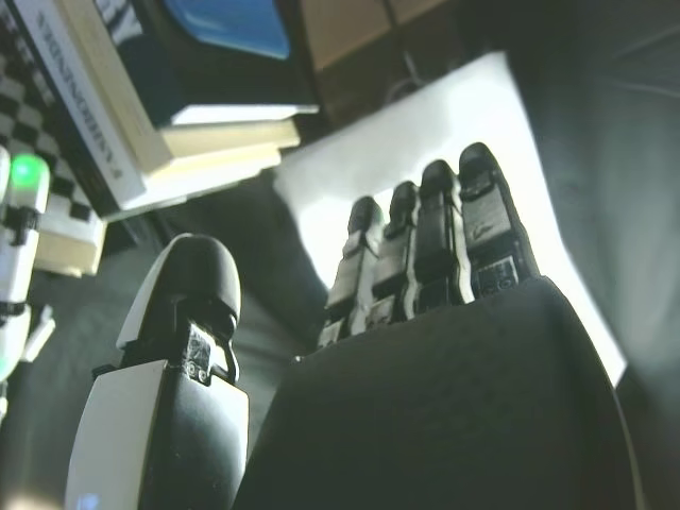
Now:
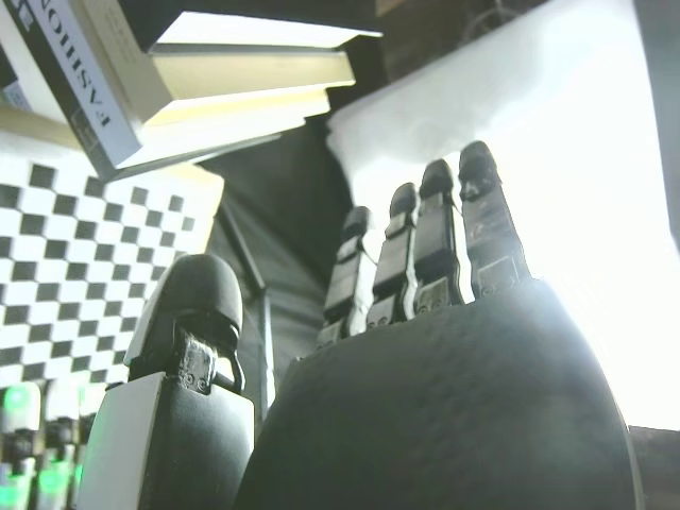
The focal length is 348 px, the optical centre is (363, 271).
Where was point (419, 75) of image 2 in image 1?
[352, 129]
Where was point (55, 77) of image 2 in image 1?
[73, 142]
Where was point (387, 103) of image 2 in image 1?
[326, 151]
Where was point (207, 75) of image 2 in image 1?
[196, 143]
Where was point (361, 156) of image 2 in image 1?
[306, 197]
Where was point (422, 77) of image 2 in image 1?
[355, 130]
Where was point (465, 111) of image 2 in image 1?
[393, 157]
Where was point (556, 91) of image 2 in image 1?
[462, 141]
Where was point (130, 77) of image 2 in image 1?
[141, 144]
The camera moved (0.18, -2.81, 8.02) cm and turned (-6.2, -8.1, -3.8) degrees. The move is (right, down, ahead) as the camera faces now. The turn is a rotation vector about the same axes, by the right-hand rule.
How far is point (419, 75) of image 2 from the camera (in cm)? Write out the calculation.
Match in image 1: (352, 129)
Lens distortion: small
With the camera's turn undone = (352, 129) rotated by (6.2, 8.1, 3.8) degrees = (413, 83)
Disparity in y = 83 − 75 = 8 px, too small to triangulate
Depth ≈ 73.0 cm
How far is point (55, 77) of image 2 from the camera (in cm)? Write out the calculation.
Match in image 1: (73, 142)
Lens distortion: too large to triangulate
Depth ≈ 18.5 cm
